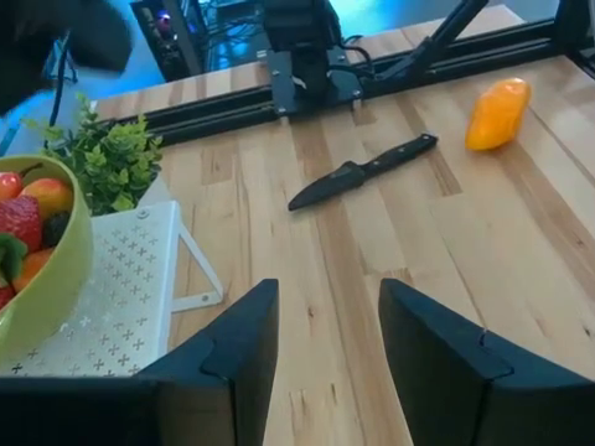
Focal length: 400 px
Q: From the camera's view, if a tape measure were pulled out from the strawberry near column 11, row 217 to reach the gripper, which way would it extend, left or right?
A: Right.
Q: To come at the strawberry near column 11, row 217 from its side facing the gripper, should you approach it from its left or right, in the camera's view?
A: Right.
